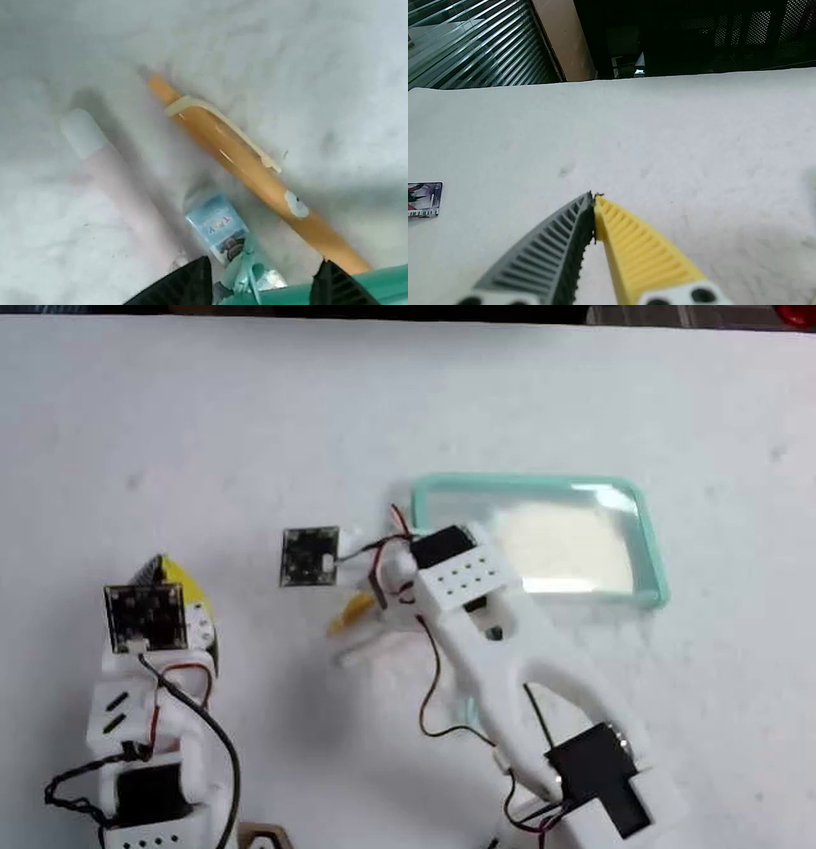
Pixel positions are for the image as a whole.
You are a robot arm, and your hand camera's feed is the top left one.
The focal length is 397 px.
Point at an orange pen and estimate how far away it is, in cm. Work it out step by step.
Location: (251, 174)
Edges: (247, 187), (272, 159)
Apparent span = √((272 - 247)² + (187 - 159)²) = 38 px
Physical span ≈ 1.5 cm
Depth = focal length × physical span / apparent span = 397 × 1.5 / 38 = 15.7 cm
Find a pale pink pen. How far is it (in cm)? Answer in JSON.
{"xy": [121, 195], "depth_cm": 14.7}
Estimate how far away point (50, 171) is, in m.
0.147
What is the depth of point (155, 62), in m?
0.144
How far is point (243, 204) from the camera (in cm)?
16.8
